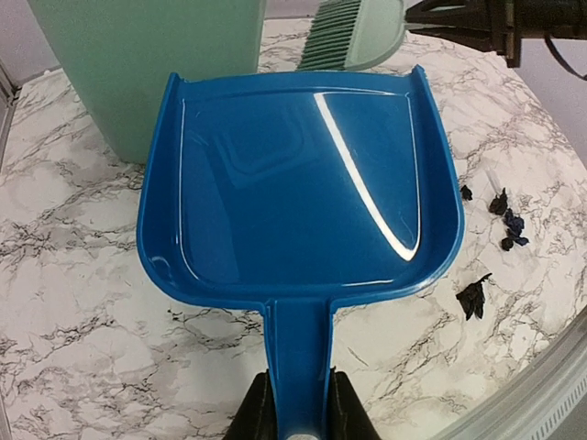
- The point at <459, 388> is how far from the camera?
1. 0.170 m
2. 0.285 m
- 2. 0.285 m
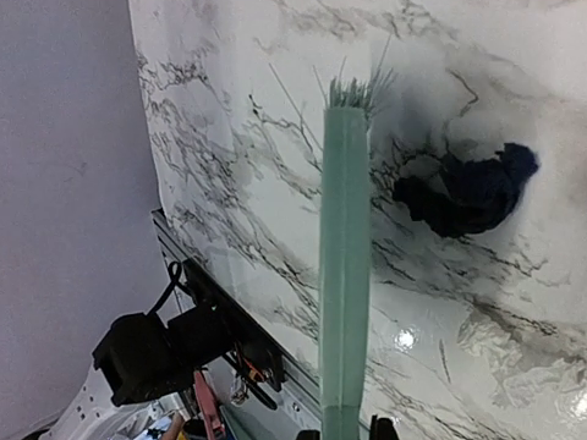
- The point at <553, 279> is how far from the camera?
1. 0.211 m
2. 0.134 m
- 2. 0.134 m
